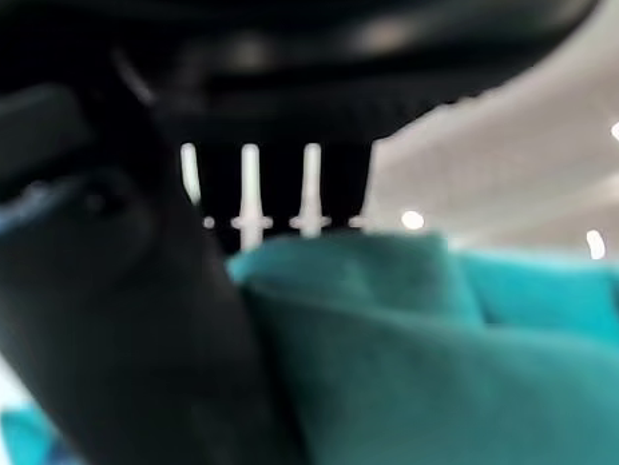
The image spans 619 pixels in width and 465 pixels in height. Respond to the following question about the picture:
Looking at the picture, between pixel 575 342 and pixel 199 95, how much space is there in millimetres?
79

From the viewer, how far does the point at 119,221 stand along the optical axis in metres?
0.052

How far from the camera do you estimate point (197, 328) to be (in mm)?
62

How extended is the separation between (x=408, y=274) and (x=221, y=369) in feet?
0.156

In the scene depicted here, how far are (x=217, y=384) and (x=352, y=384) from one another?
2.6 centimetres

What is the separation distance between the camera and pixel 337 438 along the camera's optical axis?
0.245 feet

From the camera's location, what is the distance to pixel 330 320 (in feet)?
0.261

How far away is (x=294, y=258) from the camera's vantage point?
92 millimetres

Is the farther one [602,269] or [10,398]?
[10,398]

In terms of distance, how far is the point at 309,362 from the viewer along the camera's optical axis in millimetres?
78

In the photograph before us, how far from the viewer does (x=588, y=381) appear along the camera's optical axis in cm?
7.3

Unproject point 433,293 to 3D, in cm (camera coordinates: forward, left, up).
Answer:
(9.1, -2.7, -1.3)

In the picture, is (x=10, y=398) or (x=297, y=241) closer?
(x=297, y=241)

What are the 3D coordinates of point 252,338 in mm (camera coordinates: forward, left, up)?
(71, 10, -19)

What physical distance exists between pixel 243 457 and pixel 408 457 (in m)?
0.028

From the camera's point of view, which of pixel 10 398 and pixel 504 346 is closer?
pixel 504 346

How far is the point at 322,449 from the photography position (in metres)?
0.075
